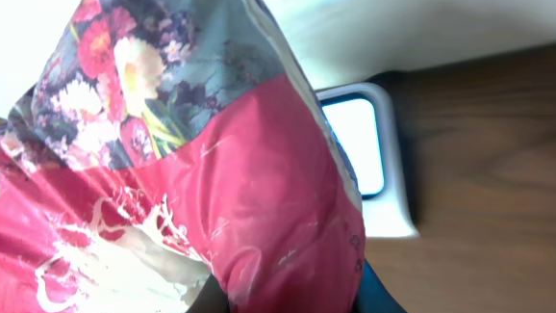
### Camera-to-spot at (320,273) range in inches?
2.5 in

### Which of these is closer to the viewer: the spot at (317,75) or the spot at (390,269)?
the spot at (390,269)

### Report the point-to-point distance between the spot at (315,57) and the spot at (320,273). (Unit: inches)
10.8 in

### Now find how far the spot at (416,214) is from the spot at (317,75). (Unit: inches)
6.7 in

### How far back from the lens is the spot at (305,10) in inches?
9.7 in

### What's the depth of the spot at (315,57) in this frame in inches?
12.1 in

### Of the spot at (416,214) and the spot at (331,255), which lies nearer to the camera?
the spot at (331,255)

